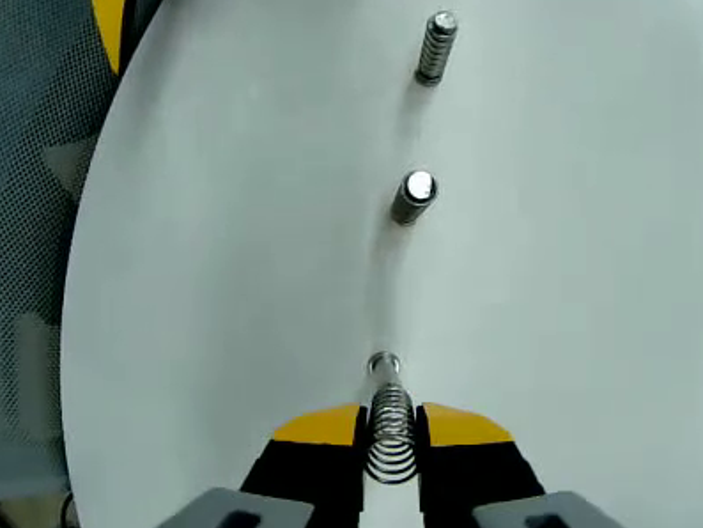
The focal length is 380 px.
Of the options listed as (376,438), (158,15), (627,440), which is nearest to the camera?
(376,438)

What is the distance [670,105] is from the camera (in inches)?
7.71

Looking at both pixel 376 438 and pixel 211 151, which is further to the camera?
pixel 211 151

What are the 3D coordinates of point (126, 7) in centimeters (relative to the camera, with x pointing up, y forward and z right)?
(12.7, 13.4, -12.3)

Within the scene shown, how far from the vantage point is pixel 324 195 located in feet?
0.663

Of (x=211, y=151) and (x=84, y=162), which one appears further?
(x=84, y=162)

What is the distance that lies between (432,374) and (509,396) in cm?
4.9

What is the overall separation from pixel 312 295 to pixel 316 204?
0.161 feet

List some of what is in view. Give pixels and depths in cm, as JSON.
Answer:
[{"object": "spring", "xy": [388, 433], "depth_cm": 10.6}]

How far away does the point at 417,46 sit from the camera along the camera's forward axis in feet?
0.669

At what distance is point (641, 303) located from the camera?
193 mm

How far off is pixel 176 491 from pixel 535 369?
0.806ft

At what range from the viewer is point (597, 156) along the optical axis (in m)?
0.197

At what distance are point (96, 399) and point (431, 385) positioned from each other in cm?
22.3

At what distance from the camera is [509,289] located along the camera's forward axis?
0.197m

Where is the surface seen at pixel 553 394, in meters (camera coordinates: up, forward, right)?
(-0.082, 0.193, 0.119)

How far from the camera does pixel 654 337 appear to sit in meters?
0.191

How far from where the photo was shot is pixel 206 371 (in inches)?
7.91
